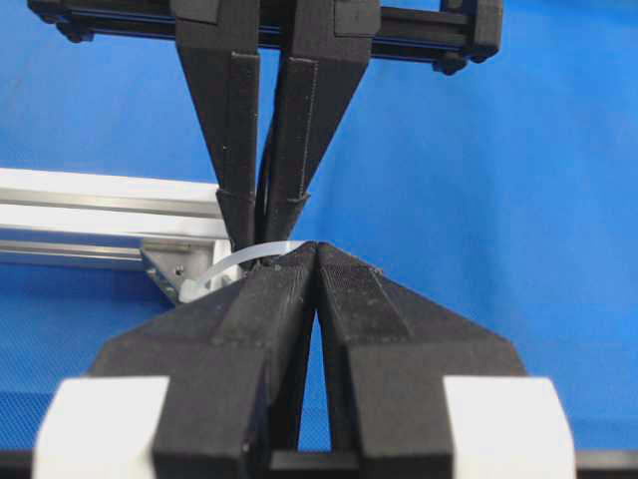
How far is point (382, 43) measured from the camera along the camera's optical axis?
0.19 metres

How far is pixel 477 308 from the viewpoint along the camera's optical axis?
11.09 inches

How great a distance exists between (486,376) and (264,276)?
0.179 feet

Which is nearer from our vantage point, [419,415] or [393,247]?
[419,415]

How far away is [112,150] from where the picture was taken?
0.31m

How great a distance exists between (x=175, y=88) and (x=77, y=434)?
295 mm

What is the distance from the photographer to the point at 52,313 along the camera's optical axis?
0.26 m

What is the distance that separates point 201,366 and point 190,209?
0.638ft

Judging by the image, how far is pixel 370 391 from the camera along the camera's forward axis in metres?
0.07

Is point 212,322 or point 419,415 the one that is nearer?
point 419,415

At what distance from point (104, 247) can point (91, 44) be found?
0.14 meters

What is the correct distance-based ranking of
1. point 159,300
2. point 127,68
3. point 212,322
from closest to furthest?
point 212,322 < point 159,300 < point 127,68

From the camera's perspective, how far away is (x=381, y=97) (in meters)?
0.35

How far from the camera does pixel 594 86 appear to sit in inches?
14.87

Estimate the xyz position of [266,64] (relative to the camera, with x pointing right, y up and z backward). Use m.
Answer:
(-0.023, 0.096, -0.354)

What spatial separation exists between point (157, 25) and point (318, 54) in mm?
52

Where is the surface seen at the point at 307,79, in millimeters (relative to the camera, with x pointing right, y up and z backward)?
(0, 44, -177)

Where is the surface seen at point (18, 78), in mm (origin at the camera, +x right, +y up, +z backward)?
(-150, 82, -328)

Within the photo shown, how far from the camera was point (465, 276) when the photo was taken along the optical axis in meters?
0.29

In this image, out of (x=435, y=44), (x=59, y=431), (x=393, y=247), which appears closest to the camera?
(x=59, y=431)

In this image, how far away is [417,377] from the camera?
0.07 meters

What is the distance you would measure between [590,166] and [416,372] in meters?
0.31

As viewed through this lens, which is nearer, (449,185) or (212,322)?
(212,322)
